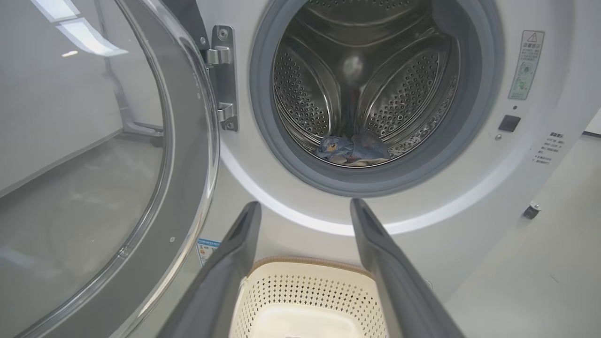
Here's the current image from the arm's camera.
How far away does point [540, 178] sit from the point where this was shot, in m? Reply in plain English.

In this image, the depth of point [540, 178] is roughly 0.316 metres.

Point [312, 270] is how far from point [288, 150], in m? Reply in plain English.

Point [288, 150] and point [312, 270] sit about 0.262 metres from each other.

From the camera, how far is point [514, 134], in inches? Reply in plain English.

Point [514, 134] has a depth from the camera of 12.6 inches.

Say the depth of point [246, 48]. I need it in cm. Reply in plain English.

Point [246, 48] sits 30.0 centimetres from the camera.

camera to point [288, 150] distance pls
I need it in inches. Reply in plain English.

The depth of point [288, 150] is 14.9 inches.

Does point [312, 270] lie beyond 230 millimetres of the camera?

Yes.

